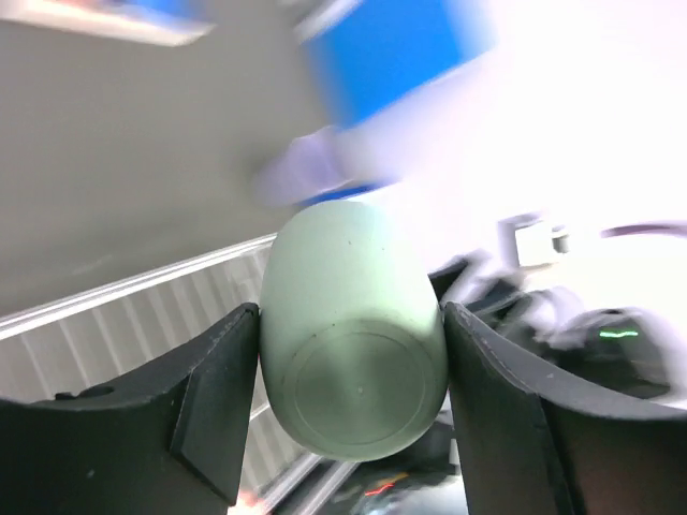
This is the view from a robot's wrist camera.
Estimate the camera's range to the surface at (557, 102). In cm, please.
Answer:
64.0 cm
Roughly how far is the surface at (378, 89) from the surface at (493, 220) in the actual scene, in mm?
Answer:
316 mm
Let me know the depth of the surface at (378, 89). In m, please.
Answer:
0.762 m
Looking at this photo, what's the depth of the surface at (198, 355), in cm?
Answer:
9.5 cm
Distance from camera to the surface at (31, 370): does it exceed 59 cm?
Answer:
No
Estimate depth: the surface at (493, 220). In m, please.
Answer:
0.751 m
